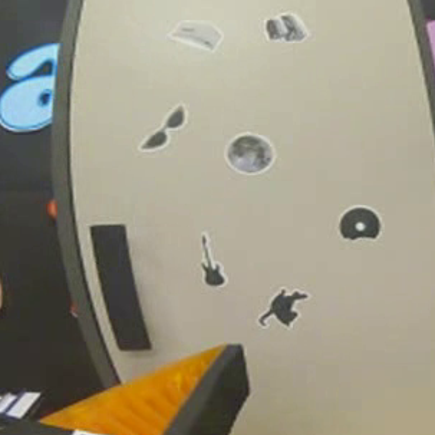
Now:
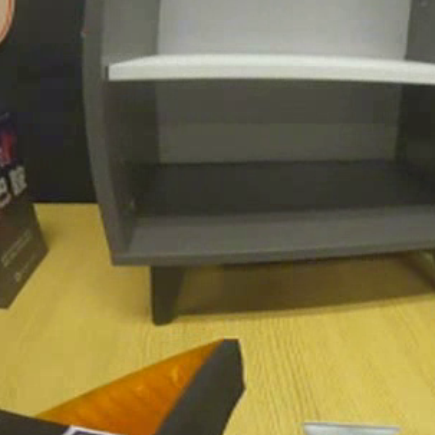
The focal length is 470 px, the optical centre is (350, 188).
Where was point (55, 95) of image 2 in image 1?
[52, 361]
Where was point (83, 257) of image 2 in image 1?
out of view
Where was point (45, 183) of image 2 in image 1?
hidden
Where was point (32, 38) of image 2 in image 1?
[18, 310]
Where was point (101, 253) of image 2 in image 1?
out of view
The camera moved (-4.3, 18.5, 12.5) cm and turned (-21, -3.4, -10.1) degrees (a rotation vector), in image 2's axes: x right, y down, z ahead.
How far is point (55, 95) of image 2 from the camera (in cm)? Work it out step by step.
Match in image 1: (52, 361)
Lens distortion: too large to triangulate
Depth by eye ≈ 70.2 cm
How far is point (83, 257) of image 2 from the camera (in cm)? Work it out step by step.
Match in image 1: out of view, so can't triangulate
Depth by eye ≈ 56.0 cm
